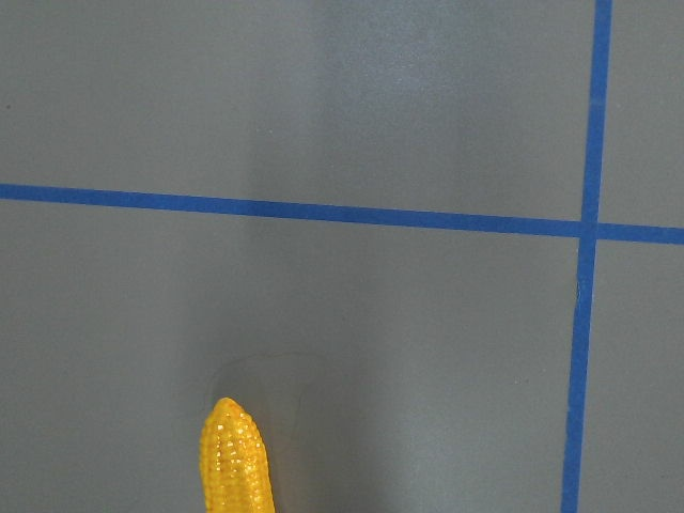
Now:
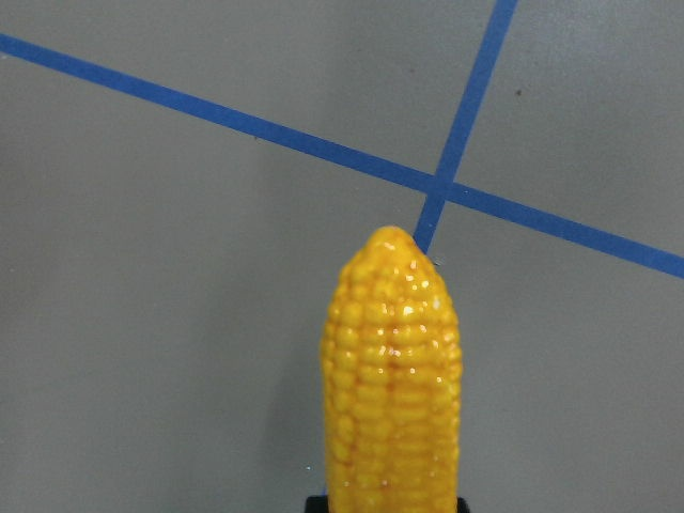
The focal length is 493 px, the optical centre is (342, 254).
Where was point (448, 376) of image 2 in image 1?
moved
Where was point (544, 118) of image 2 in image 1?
[37, 117]
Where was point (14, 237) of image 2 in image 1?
out of view
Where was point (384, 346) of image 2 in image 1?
moved
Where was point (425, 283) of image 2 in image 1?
moved
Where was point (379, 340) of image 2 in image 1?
moved
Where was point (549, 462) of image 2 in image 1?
[113, 378]
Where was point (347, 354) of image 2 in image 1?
moved
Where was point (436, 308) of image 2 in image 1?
moved
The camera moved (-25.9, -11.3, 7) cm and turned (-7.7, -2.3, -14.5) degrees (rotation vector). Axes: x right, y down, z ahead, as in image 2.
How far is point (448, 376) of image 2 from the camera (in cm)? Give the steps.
In image 1: it moved, so can't triangulate
Depth ≈ 12.2 cm
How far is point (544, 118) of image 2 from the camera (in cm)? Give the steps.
In image 1: (37, 117)
Lens distortion: small
With the camera's turn undone = (37, 117) rotated by (7.7, 2.3, 14.5) degrees = (100, -27)
Shift in x = 100 - 544 = -444 px
Pixels from centre = 100 - 342 = -242 px
Depth = (focal length * move right - pixels from centre * move ahead) / shift = (493 * (-25.9) - (-242) * 7) / (-444) = (-12768.7 - (-1694)) / (-444) = -11074.7 / (-444) = 24.9 cm
